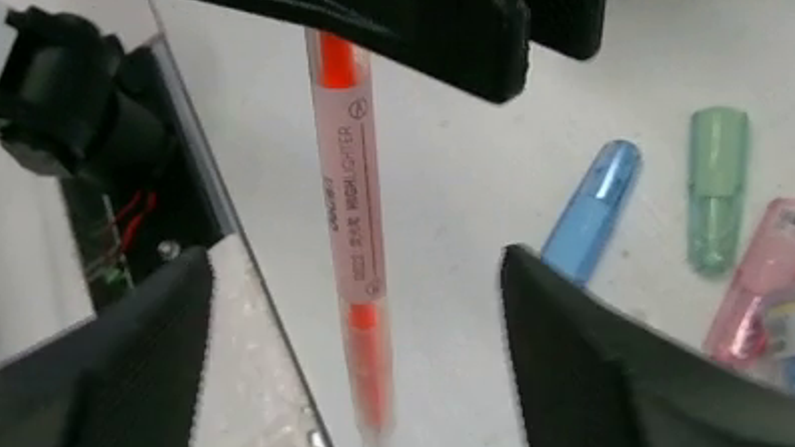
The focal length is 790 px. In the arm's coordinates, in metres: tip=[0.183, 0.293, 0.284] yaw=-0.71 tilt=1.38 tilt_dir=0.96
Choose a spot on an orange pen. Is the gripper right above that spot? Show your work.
Orange pen: pixel (337, 65)
Where the gripper would land: (627, 427)
Error right in the image ≈ 0.016 m, ignoring height (the point only appears left of the landing spot because of the viewpoint)
Error up in the image ≈ 0.014 m
Image right, in the arm's axes = (cos(yaw), sin(yaw)) = (cos(-0.71), sin(-0.71)) = (0.758, -0.652)
Image up, in the arm's axes = (-sin(yaw), cos(yaw)) = (0.652, 0.758)
Move = error right × image right + error up × image up = 0.016 × (0.758, -0.652) + 0.014 × (0.652, 0.758) = (0.021, 0.000) m
New position = tip + move = (0.183, 0.293) + (0.021, 0.000) = (0.204, 0.293) m
Length of the move = √(0.021² + 0.000²) = 0.021 m
Lined up (within 0.02 m)? 0.021 ≥ 0.02, so no
